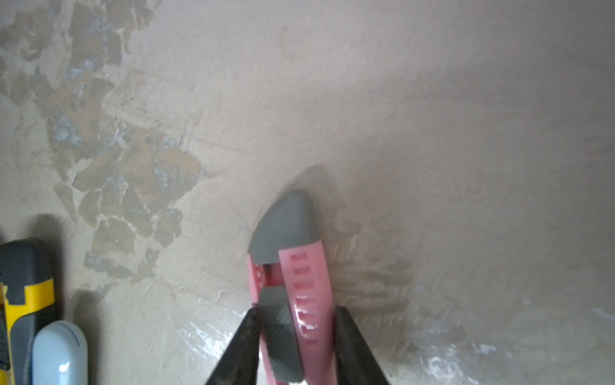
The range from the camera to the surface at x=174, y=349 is 12.4 centimetres.
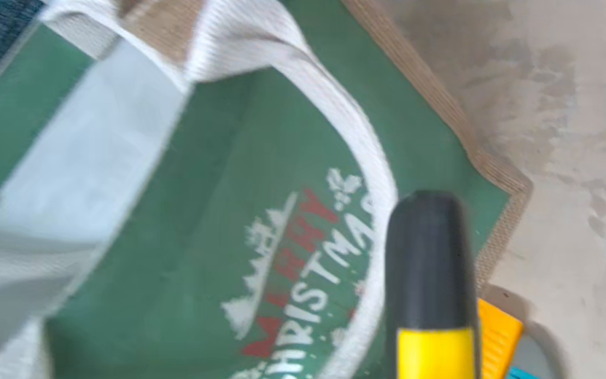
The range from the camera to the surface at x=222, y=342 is 22.3 centimetres.
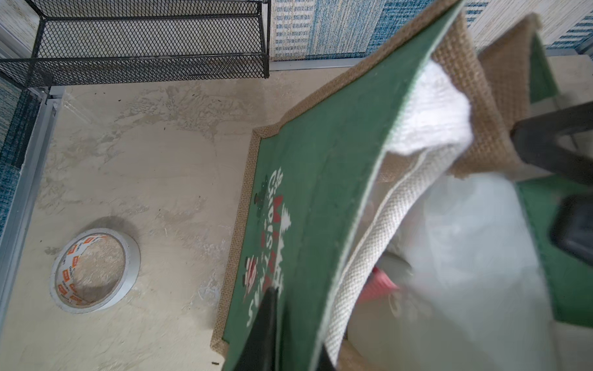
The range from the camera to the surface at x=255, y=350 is 6.4 centimetres.
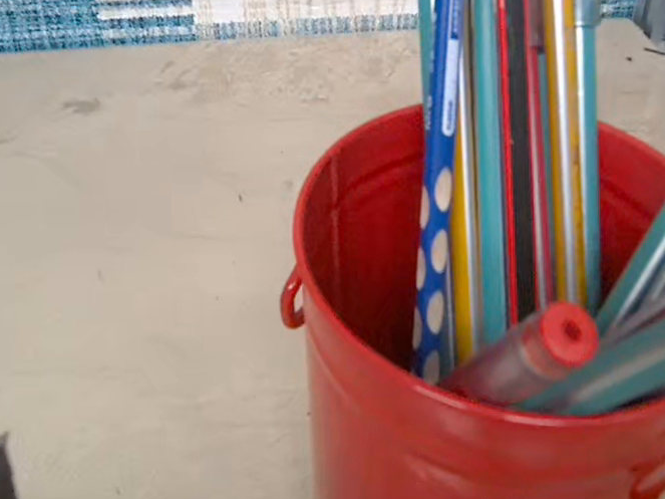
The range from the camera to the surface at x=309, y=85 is 41.2 centimetres.
